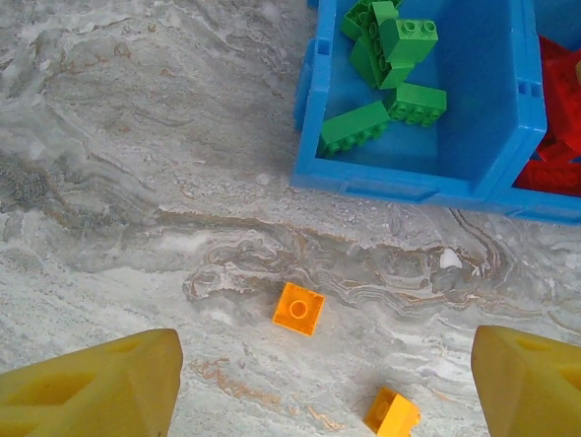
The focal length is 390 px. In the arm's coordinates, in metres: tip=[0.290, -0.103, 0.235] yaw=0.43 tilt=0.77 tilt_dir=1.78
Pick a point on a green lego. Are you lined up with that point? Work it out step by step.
Green lego: pixel (410, 104)
Going straight down, the gripper lands at: (266, 333)
Offset right in the picture ≈ 0.114 m
Offset up in the picture ≈ 0.190 m
Picture right, in the arm's axes = (cos(yaw), sin(yaw)) = (cos(0.43), sin(0.43)) = (0.909, 0.417)
Picture up, in the arm's axes = (-sin(yaw), cos(yaw)) = (-0.417, 0.909)
Move = offset right × picture right + offset up × picture up = 0.114 × (0.909, 0.417) + 0.190 × (-0.417, 0.909) = (0.024, 0.220) m
Target = tip + move = (0.290, -0.103) + (0.024, 0.220) = (0.314, 0.117) m
Distance to move = √(0.024² + 0.220²) = 0.221 m
Lined up (within 0.02 m)? 0.221 ≥ 0.02, so no
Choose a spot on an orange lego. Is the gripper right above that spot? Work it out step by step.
Orange lego: pixel (298, 311)
Going straight down, the gripper lands at: (266, 333)
Offset right in the picture ≈ 0.023 m
Offset up in the picture ≈ 0.016 m
Picture right, in the arm's axes = (cos(yaw), sin(yaw)) = (cos(0.43), sin(0.43)) = (0.909, 0.417)
Picture up, in the arm's axes = (-sin(yaw), cos(yaw)) = (-0.417, 0.909)
Move = offset right × picture right + offset up × picture up = 0.023 × (0.909, 0.417) + 0.016 × (-0.417, 0.909) = (0.014, 0.024) m
Target = tip + move = (0.290, -0.103) + (0.014, 0.024) = (0.304, -0.079) m
Distance to move = √(0.014² + 0.024²) = 0.028 m
Lined up (within 0.02 m)? 0.028 ≥ 0.02, so no
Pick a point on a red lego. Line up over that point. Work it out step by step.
Red lego: pixel (563, 178)
Going straight down, the gripper lands at: (266, 333)
Offset right in the picture ≈ 0.272 m
Offset up in the picture ≈ 0.137 m
Picture right, in the arm's axes = (cos(yaw), sin(yaw)) = (cos(0.43), sin(0.43)) = (0.909, 0.417)
Picture up, in the arm's axes = (-sin(yaw), cos(yaw)) = (-0.417, 0.909)
Move = offset right × picture right + offset up × picture up = 0.272 × (0.909, 0.417) + 0.137 × (-0.417, 0.909) = (0.190, 0.238) m
Target = tip + move = (0.290, -0.103) + (0.190, 0.238) = (0.480, 0.135) m
Distance to move = √(0.190² + 0.238²) = 0.305 m
Lined up to begin with (within 0.02 m)? 0.305 ≥ 0.02, so no
